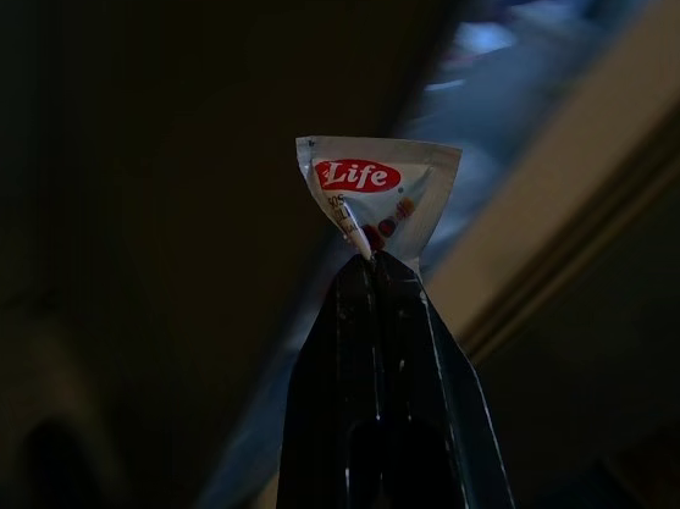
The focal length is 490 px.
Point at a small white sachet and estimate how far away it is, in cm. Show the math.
Position in the image: (374, 191)
Opposite edges: (304, 176), (443, 211)
Span in the image = sqrt((443 - 304)^2 + (211 - 176)^2) = 143 px
Actual span ≈ 3.4 cm
Distance = focal length * actual span / span in the image = 490 * 3.4 / 143 = 11.7 cm
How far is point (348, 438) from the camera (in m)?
0.066
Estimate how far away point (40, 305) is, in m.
0.867
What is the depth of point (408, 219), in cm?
11.4
